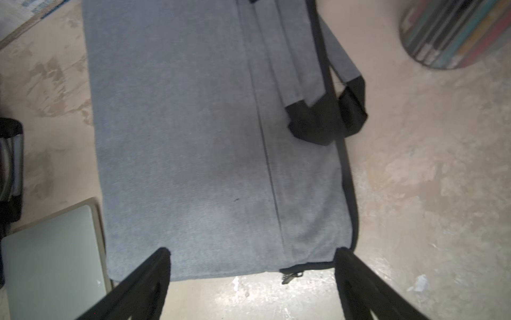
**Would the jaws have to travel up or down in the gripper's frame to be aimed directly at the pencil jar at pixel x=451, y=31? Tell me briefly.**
Shift up.

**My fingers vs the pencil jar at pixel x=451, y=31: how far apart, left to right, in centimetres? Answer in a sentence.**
The left-right offset of the pencil jar at pixel x=451, y=31 with respect to the end effector is 15.9 centimetres right.

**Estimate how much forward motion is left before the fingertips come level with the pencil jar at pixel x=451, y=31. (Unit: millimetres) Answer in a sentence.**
The forward distance from the fingertips along the approach axis to the pencil jar at pixel x=451, y=31 is 111 millimetres.

